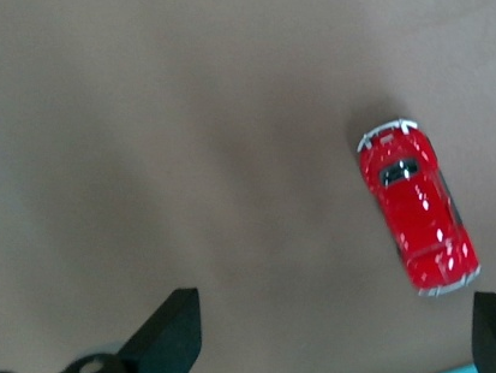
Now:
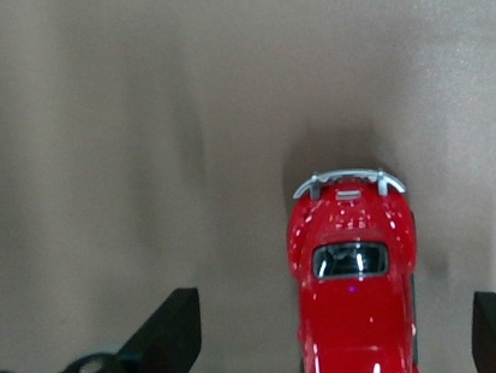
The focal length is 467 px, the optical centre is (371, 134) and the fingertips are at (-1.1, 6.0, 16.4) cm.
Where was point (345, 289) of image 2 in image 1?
[401, 188]
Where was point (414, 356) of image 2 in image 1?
[456, 216]
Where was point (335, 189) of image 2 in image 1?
[379, 138]
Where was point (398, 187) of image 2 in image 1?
[413, 125]
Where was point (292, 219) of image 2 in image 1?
[361, 164]
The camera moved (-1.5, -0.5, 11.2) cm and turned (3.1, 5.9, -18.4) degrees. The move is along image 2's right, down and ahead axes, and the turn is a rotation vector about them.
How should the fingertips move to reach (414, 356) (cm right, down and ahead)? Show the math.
Match in image 1: (456, 216)
Lens distortion: small
Corrected for the turn = (456, 216) rotated by (-3.1, -5.9, 18.4) degrees = (374, 256)
Parallax in y = 256 − 356 = -100 px
Pixels from centre = 256 − 134 = 122 px
Depth = (focal length × move down − pixels from centre × move ahead) / parallax = (467 × (-0.5) − 122 × 11.2) / (-100) = (-233.5 − 1366.4) / (-100) = -1599.9 / (-100) = 16.0 cm
Right of the camera = (x − centre x) × depth / focal length = (414 − 371) × 16.0 / 467 = 1.5 cm
Down from the camera = (y − centre y) × depth / focal length = (356 − 134) × 16.0 / 467 = 7.6 cm
Offset = (right, down, depth) − fingertips = (1.5, 7.6, 16.0) − (-1.1, 6.0, 16.4) = (2.6, 1.6, -0.4) cm
Between the fingers? maybe
